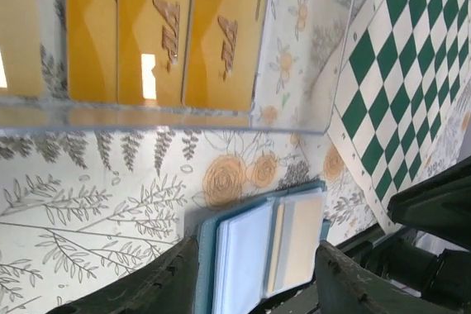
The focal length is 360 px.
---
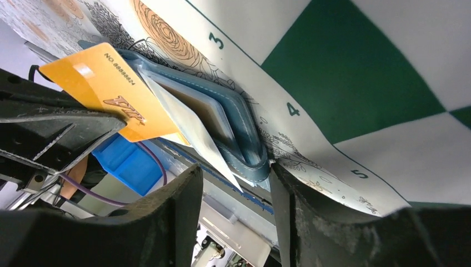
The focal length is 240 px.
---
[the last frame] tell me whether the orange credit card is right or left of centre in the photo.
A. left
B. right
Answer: A. left
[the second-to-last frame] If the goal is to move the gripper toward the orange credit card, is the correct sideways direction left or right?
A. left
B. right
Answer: A. left
